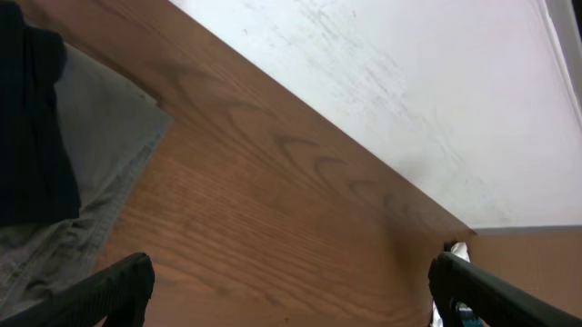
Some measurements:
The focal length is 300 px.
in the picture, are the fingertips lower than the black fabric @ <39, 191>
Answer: yes
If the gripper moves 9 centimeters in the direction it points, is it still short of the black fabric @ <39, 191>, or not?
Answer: yes
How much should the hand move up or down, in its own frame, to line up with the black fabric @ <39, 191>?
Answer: 4.7 centimeters down
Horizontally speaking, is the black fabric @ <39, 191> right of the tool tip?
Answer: no
